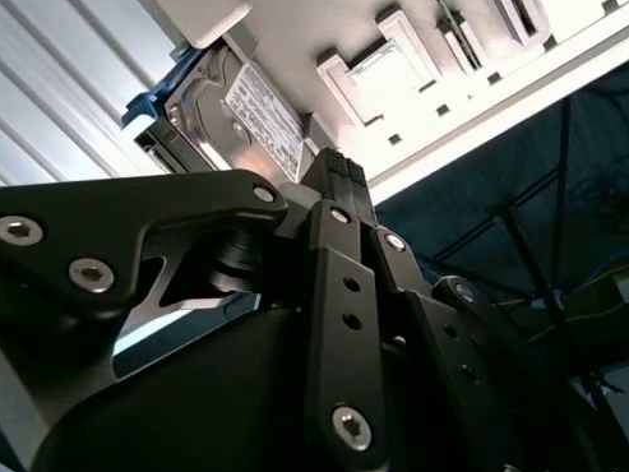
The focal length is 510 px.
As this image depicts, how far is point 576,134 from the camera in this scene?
4.070 feet

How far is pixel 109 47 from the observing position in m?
0.343

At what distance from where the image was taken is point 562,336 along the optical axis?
1082mm

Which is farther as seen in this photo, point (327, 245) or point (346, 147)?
point (346, 147)

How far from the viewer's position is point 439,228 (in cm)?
140.0

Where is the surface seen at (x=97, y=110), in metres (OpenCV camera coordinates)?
(-0.162, -0.094, 0.370)

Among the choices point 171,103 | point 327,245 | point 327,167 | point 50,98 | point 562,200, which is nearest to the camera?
point 327,245

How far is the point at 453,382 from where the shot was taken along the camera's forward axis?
3.14 inches

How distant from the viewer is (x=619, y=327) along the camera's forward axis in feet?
5.171

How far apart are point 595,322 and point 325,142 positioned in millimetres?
1523

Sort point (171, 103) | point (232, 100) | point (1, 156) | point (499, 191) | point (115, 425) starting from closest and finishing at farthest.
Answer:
1. point (115, 425)
2. point (171, 103)
3. point (232, 100)
4. point (1, 156)
5. point (499, 191)

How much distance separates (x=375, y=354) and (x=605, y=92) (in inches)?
52.63

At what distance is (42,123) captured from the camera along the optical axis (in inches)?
14.86

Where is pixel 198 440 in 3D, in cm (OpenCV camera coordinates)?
(-1.4, 2.5, 6.3)

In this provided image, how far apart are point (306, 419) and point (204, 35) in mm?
173

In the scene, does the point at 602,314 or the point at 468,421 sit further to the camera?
the point at 602,314

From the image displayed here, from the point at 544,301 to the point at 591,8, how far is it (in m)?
0.904

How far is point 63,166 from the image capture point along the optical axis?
399 mm

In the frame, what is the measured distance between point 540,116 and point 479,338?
1.255 m

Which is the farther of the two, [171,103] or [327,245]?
[171,103]

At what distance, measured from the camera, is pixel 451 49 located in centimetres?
32.0

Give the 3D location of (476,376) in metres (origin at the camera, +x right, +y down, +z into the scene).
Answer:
(0.027, 0.023, 0.084)

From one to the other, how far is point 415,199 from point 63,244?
1319 mm
